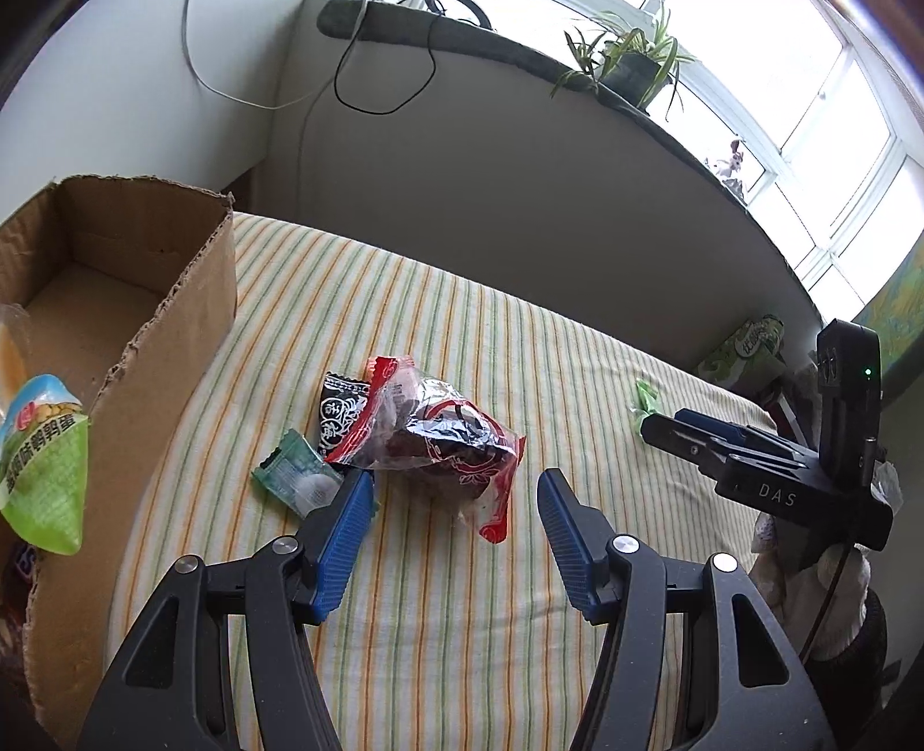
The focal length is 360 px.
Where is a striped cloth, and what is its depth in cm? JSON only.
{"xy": [454, 642], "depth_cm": 11.0}
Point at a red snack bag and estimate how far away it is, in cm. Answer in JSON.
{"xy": [415, 423], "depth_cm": 12.5}
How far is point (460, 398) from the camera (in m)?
0.138
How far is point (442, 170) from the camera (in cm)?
49.6
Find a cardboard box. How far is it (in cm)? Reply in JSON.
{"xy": [161, 256], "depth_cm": 12.1}
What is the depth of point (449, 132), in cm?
44.7
